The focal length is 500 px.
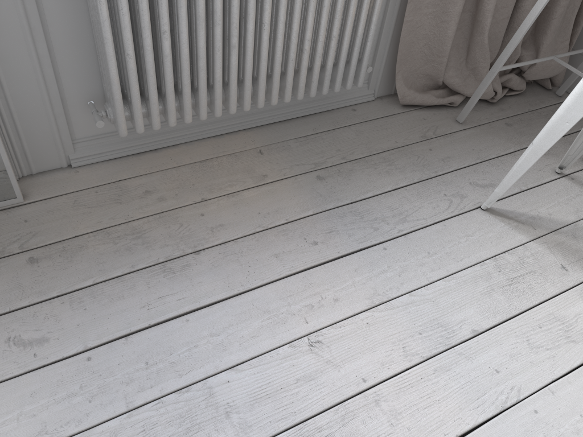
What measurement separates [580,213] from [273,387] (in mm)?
1156

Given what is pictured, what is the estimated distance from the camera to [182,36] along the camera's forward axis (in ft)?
4.26

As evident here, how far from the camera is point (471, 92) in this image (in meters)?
1.94

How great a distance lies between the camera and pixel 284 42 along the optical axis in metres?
1.51

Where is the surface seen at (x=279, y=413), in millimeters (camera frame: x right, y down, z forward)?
(-24, 413, 1057)

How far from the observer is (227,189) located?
1.52 m

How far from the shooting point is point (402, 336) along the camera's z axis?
122 cm

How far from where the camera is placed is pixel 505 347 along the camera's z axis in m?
1.23

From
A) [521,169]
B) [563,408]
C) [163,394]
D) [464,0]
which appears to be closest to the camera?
[163,394]

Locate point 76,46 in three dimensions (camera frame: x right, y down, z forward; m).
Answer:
(-0.56, -0.44, 1.32)

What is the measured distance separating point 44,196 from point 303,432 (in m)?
0.96

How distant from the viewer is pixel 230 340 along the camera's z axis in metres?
1.17

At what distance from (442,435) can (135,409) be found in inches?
25.2

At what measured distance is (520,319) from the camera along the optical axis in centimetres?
129

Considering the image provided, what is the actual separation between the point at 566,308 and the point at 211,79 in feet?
3.82

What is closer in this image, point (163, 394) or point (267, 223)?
point (163, 394)

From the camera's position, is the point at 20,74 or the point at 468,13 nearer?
the point at 20,74

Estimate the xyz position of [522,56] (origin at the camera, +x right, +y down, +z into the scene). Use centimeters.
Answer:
(91, -63, 198)

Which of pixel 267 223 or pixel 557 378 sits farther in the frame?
pixel 267 223

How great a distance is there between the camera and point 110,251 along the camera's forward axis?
1.31 m

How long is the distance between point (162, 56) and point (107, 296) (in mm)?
628

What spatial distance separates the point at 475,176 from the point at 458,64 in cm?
48

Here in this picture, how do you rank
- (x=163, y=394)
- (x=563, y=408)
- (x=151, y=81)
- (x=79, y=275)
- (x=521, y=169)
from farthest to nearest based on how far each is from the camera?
(x=521, y=169), (x=151, y=81), (x=79, y=275), (x=563, y=408), (x=163, y=394)
